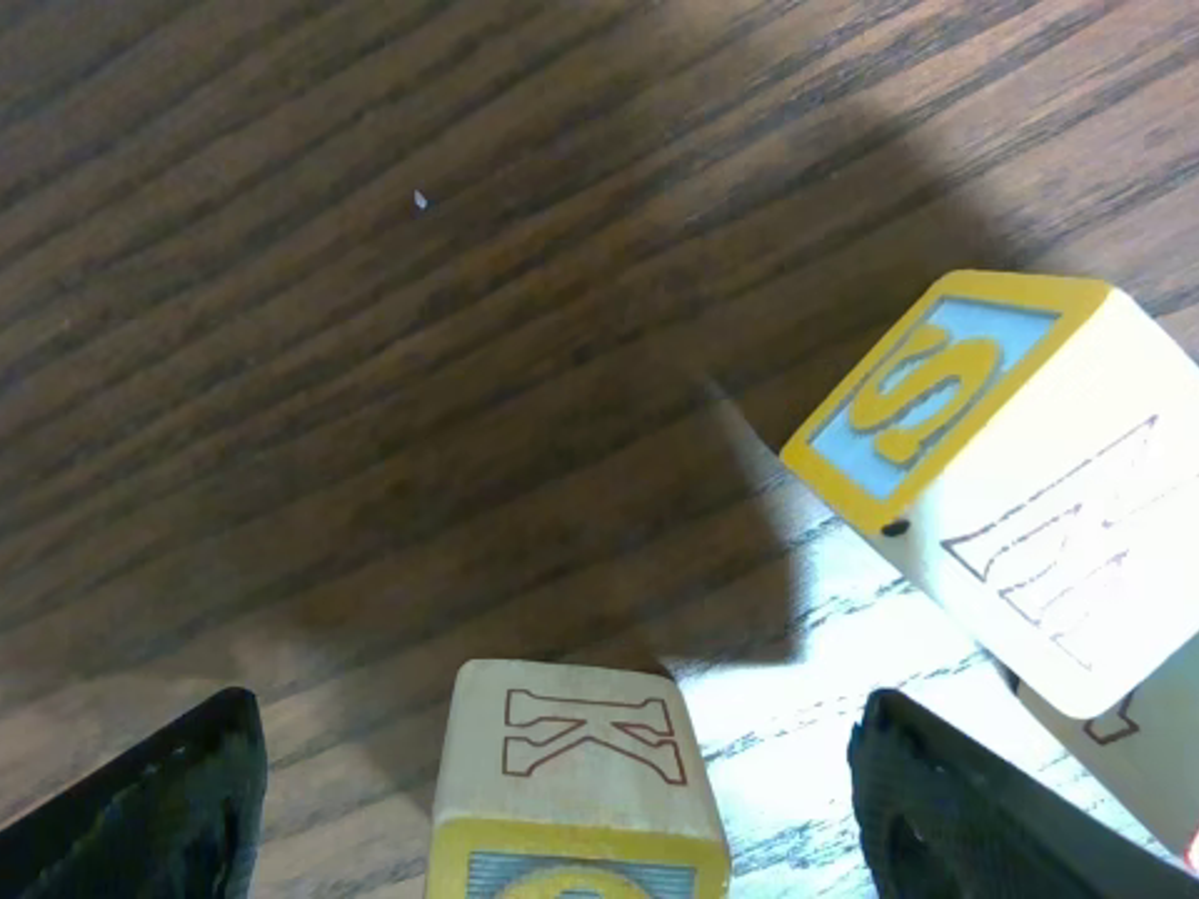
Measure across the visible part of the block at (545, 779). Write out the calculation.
Real size ~ 2.8 cm
Endpoints: (440, 779), (705, 779)
Size in pixels = 705 - 440 = 265 px
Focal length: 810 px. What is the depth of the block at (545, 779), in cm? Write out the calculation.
Depth = focal length * real size / size in pixels = 810 * 2.8 / 265 = 8.6 cm
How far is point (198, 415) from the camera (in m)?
0.10
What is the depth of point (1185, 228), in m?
0.09
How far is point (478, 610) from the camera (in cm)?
10.4
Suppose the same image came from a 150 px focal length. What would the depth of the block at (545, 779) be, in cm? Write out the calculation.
Depth = focal length * real size / size in pixels = 150 * 2.8 / 265 = 1.6 cm
